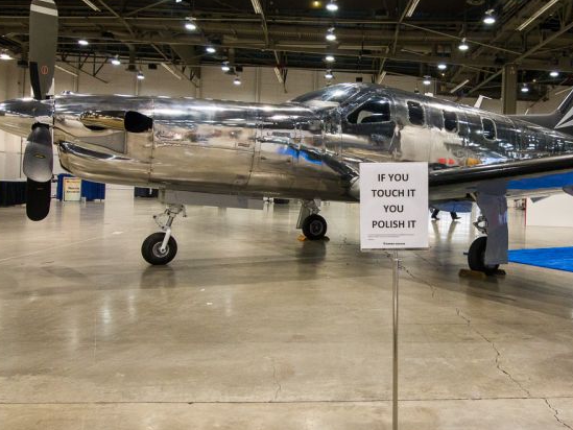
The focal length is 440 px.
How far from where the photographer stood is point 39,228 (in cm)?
1261

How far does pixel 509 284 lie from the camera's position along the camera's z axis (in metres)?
6.45

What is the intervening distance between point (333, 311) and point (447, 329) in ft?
4.00

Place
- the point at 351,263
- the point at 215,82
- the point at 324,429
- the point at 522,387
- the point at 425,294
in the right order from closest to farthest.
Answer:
the point at 324,429 → the point at 522,387 → the point at 425,294 → the point at 351,263 → the point at 215,82

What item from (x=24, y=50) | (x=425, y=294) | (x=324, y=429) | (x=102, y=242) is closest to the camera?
(x=324, y=429)

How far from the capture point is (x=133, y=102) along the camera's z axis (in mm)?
5877

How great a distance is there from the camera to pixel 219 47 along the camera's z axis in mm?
20597

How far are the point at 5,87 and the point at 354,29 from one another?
81.5ft

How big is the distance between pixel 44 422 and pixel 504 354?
132 inches

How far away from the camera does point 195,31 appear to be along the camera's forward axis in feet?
65.0

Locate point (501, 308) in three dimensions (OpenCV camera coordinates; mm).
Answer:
(2552, 1108, 5070)

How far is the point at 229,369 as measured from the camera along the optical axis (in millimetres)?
3232

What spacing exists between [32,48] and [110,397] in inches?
205

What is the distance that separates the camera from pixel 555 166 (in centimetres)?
497

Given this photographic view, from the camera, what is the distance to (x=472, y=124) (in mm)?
7831

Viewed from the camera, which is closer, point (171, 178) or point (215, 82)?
point (171, 178)

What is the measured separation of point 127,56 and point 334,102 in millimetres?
25704

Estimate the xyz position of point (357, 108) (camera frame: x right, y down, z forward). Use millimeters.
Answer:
(1119, -1683, 6802)

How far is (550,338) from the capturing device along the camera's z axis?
13.1 feet

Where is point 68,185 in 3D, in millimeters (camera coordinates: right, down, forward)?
(-13453, -1844, 27510)

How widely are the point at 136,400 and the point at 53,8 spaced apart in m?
5.79

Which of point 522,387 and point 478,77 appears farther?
point 478,77

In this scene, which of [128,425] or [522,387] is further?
[522,387]
